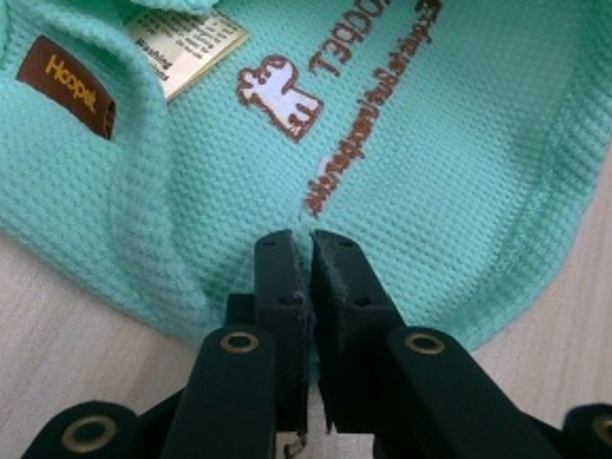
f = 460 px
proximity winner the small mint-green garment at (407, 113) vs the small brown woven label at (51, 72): The small brown woven label.
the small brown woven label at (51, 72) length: 0.023 m.
